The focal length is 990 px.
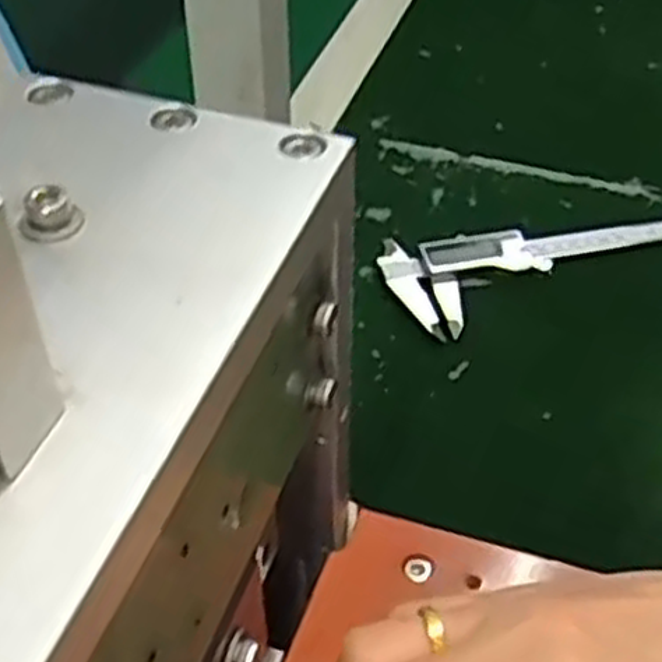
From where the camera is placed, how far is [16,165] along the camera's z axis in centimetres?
20.8

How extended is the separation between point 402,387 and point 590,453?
0.097m

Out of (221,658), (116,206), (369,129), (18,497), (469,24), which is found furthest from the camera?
(469,24)

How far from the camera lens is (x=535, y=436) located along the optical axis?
478 millimetres

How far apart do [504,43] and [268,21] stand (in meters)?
0.295

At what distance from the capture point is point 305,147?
8.58 inches

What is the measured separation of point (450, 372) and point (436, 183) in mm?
163

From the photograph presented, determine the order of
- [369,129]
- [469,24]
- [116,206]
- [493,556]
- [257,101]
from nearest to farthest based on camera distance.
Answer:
[116,206] → [493,556] → [257,101] → [369,129] → [469,24]

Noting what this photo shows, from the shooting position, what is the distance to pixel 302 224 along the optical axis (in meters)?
0.197

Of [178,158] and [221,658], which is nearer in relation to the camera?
[178,158]

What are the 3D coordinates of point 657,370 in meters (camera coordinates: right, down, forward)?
(0.170, 0.021, 0.512)

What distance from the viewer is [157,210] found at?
19.9 cm

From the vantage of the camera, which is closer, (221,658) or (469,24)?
(221,658)

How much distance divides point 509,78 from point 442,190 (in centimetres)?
17.2

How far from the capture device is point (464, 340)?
521mm

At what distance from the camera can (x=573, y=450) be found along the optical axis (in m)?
0.476

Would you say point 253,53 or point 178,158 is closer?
point 178,158

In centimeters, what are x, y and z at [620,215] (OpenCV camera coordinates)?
(18.2, -7.2, 62.2)

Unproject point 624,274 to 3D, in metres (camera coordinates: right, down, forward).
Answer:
(0.167, -0.032, 0.561)

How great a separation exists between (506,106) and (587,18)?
0.136 meters

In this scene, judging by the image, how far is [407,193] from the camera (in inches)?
24.33

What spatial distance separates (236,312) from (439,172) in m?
0.475

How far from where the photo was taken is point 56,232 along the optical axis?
0.192 meters
